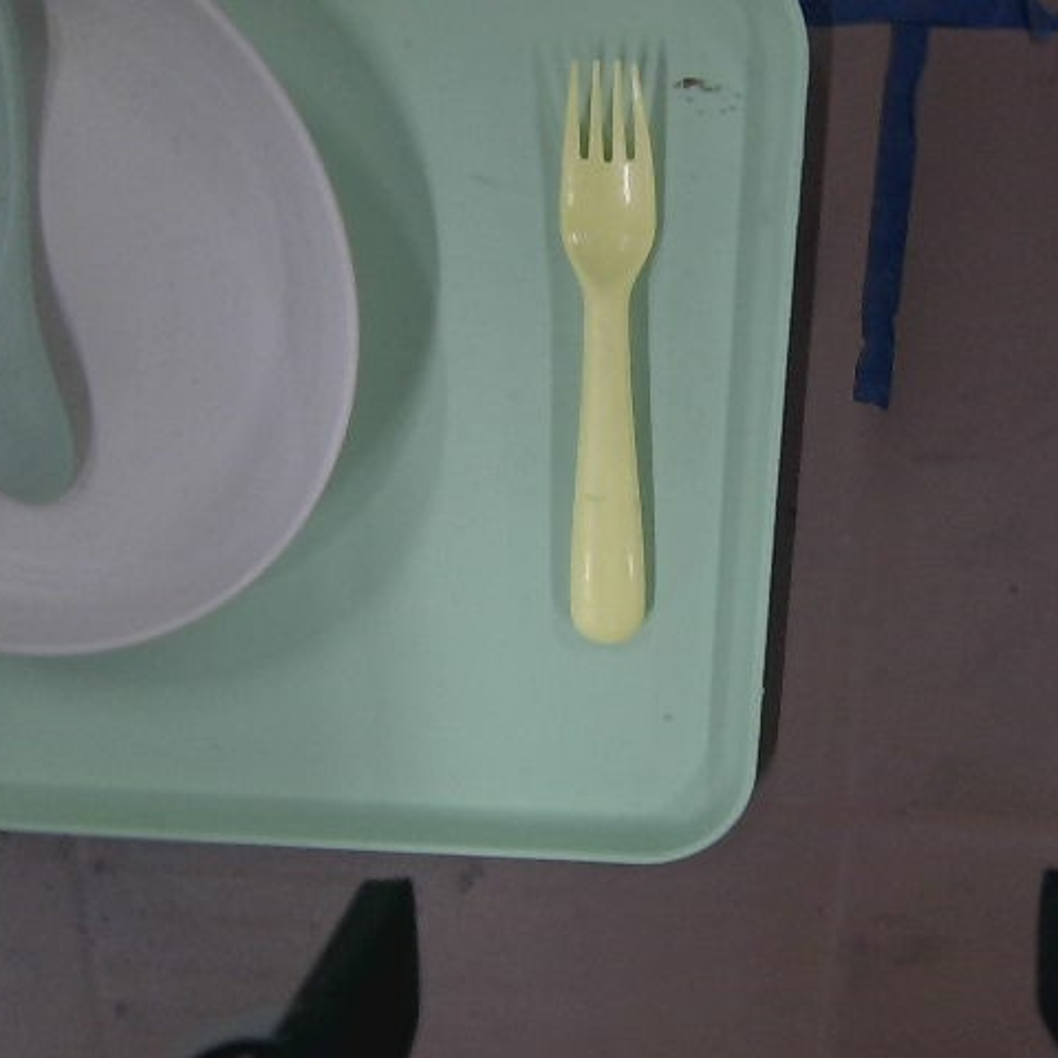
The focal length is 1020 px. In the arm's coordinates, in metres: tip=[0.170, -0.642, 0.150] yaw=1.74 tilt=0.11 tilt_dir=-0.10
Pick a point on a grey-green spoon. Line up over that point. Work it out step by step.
Grey-green spoon: pixel (7, 417)
Spot straight below the gripper: (703, 622)
Error right in the picture ≈ -0.192 m
Error up in the picture ≈ 0.066 m
Picture right, in the arm's axes = (cos(yaw), sin(yaw)) = (cos(1.74), sin(1.74)) = (-0.168, 0.986)
Picture up, in the arm's axes = (-sin(yaw), cos(yaw)) = (-0.986, -0.168)
Move = error right × picture right + error up × picture up = -0.192 × (-0.168, 0.986) + 0.066 × (-0.986, -0.168) = (-0.033, -0.200) m
Goal = tip + move = (0.170, -0.642) + (-0.033, -0.200) = (0.137, -0.842) m
Length of the move = √((-0.033)² + (-0.200)²) = 0.203 m
Lined up before the move (within 0.02 m)? 0.203 ≥ 0.02, so no
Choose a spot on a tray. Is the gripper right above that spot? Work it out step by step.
Tray: pixel (400, 693)
Spot straight below the gripper: (703, 622)
Error right in the picture ≈ -0.094 m
Error up in the picture ≈ -0.022 m
Picture right, in the arm's axes = (cos(yaw), sin(yaw)) = (cos(1.74), sin(1.74)) = (-0.168, 0.986)
Picture up, in the arm's axes = (-sin(yaw), cos(yaw)) = (-0.986, -0.168)
Move = error right × picture right + error up × picture up = -0.094 × (-0.168, 0.986) + (-0.022) × (-0.986, -0.168) = (0.037, -0.089) m
Goal = tip + move = (0.170, -0.642) + (0.037, -0.089) = (0.207, -0.731) m
Length of the move = √(0.037² + (-0.089)²) = 0.096 m
Lined up (within 0.02 m)? 0.096 ≥ 0.02, so no
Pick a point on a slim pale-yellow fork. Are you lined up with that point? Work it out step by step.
Slim pale-yellow fork: pixel (609, 186)
Spot straight below the gripper: (703, 622)
Error right in the picture ≈ -0.024 m
Error up in the picture ≈ 0.123 m
Picture right, in the arm's axes = (cos(yaw), sin(yaw)) = (cos(1.74), sin(1.74)) = (-0.168, 0.986)
Picture up, in the arm's axes = (-sin(yaw), cos(yaw)) = (-0.986, -0.168)
Move = error right × picture right + error up × picture up = -0.024 × (-0.168, 0.986) + 0.123 × (-0.986, -0.168) = (-0.117, -0.044) m
Goal = tip + move = (0.170, -0.642) + (-0.117, -0.044) = (0.053, -0.686) m
Length of the move = √((-0.117)² + (-0.044)²) = 0.125 m
Lined up (within 0.02 m)? 0.125 ≥ 0.02, so no
